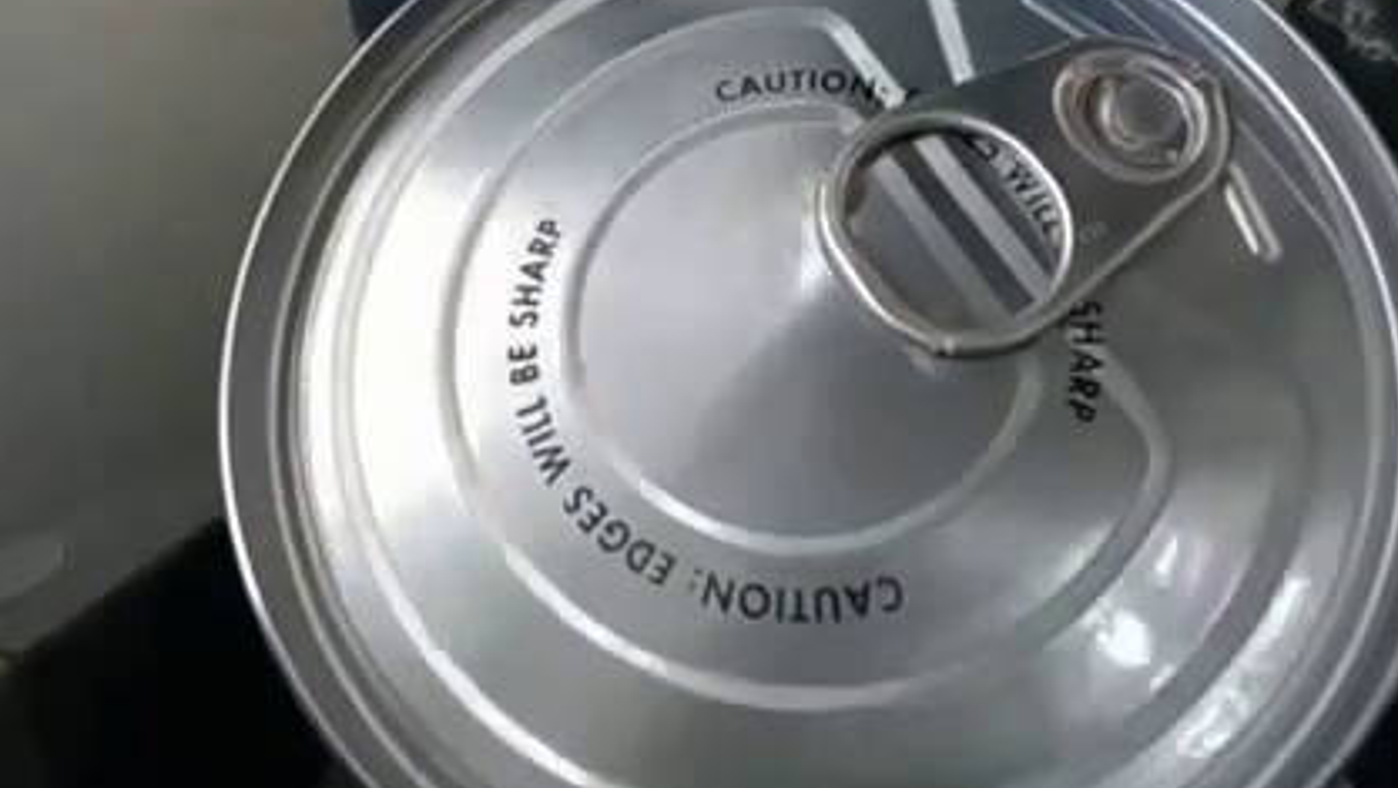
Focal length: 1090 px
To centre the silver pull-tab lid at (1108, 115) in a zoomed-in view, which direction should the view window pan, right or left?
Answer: right
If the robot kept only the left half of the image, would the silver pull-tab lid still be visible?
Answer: no
